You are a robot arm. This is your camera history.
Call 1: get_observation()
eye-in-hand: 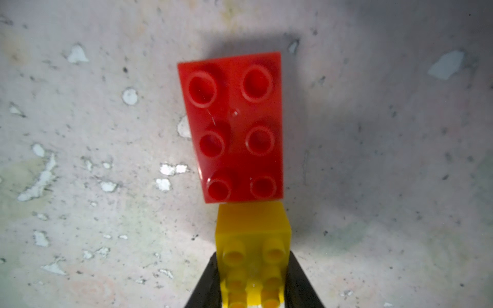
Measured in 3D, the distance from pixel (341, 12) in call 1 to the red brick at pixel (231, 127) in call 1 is 5.6 centimeters.
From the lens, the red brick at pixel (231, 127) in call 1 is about 5.8 centimeters away.
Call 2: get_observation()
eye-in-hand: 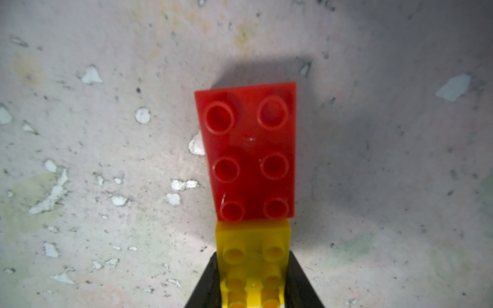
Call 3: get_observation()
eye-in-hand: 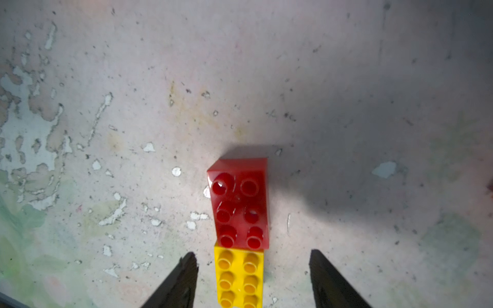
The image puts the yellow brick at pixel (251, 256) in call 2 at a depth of 7.4 centimeters.
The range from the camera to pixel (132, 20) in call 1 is 6.6 centimeters.
